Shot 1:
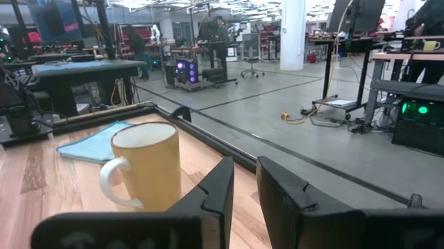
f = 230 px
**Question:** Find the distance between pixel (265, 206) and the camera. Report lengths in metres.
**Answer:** roughly 0.09 meters

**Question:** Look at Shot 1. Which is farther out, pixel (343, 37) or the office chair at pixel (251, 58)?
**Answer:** the office chair at pixel (251, 58)

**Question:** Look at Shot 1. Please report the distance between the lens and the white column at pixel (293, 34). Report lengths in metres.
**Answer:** roughly 5.04 meters

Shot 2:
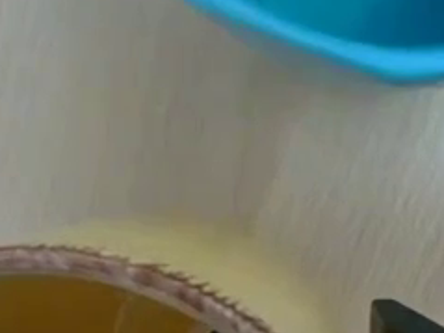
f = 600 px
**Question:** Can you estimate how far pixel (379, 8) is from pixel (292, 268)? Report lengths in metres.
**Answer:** roughly 0.08 meters

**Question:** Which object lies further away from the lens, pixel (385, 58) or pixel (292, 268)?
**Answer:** pixel (292, 268)

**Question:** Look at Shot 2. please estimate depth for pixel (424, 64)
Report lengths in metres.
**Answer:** roughly 0.07 meters

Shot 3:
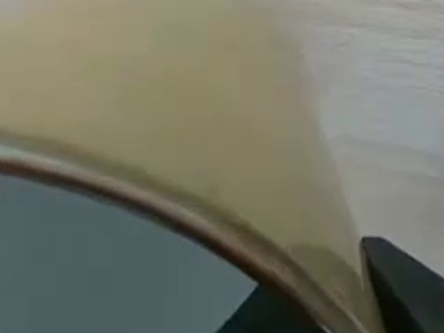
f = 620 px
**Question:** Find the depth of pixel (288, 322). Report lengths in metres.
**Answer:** roughly 0.07 meters

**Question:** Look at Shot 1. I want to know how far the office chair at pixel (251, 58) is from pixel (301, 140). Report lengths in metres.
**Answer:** roughly 3.12 meters

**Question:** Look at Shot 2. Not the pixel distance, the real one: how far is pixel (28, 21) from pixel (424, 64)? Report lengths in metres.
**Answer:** roughly 0.14 meters

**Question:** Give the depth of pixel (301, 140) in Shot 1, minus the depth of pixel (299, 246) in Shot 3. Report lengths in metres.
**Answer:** 2.34 meters

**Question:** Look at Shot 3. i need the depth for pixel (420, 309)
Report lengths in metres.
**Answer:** roughly 0.08 meters

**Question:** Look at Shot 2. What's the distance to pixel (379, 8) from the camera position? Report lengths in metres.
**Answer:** roughly 0.17 meters

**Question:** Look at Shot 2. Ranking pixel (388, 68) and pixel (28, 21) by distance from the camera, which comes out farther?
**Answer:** pixel (28, 21)

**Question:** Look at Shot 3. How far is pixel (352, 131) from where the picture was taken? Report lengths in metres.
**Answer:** roughly 0.18 meters

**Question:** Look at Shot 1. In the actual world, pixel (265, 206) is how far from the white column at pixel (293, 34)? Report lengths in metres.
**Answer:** roughly 5.60 meters

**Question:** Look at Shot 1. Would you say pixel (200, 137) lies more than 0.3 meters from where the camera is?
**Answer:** yes

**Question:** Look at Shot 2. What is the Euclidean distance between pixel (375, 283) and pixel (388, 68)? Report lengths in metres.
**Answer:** roughly 0.12 meters

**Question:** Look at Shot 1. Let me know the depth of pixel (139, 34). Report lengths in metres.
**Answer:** roughly 4.89 meters

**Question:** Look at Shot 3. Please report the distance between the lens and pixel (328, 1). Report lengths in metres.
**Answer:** roughly 0.16 meters

